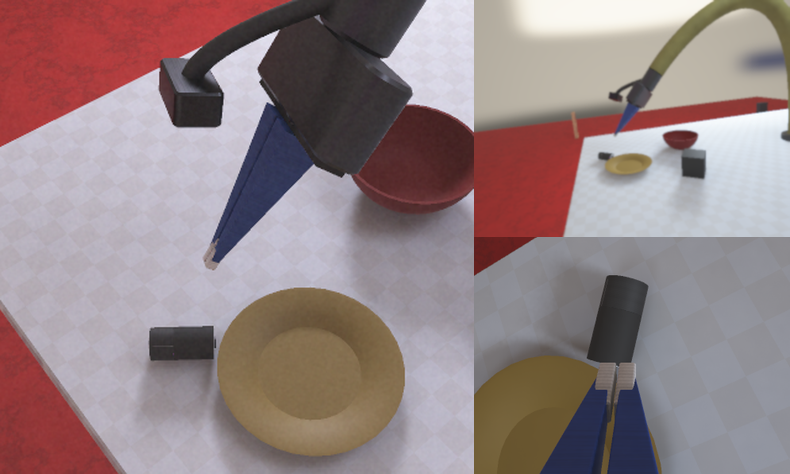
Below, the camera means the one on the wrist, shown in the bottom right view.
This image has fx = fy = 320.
> how far till the fingertips are even with the battery near (618, 321)
~6.0 centimeters
> wrist camera: gripper needs up or down to point at the plate near (518, 430)?
down
> How big is the sideways gap from the hand to the battery near (618, 321), and which way?
left: 0.5 centimeters
> Is the plate near (518, 430) right of the gripper or left of it?
left
> Along the gripper's axis, how far is the plate near (518, 430) ahead of the jaws?
~5.6 centimeters
